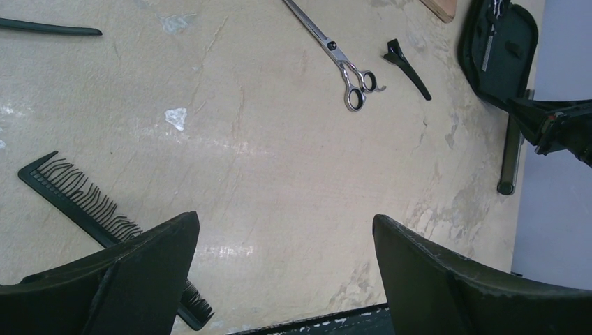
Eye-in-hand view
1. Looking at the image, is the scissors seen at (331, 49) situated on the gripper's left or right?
right
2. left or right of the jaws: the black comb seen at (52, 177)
left
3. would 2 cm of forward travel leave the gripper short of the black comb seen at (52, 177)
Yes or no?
yes
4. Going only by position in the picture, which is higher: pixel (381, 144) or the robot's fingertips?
pixel (381, 144)
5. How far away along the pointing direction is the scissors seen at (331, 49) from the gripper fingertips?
21.9 cm
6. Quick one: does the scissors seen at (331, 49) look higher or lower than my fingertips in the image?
higher
